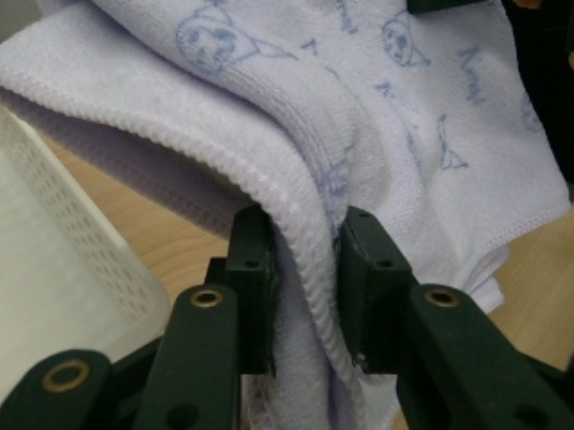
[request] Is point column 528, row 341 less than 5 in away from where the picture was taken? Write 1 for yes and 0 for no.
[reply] 0
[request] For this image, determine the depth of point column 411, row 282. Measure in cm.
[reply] Approx. 7.7 cm.
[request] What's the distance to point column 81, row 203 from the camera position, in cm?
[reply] Approx. 21.1 cm.
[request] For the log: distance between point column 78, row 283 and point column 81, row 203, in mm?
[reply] Approx. 81 mm.
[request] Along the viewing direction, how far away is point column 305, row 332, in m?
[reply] Approx. 0.092 m.
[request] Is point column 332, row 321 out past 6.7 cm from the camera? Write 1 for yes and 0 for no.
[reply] 1
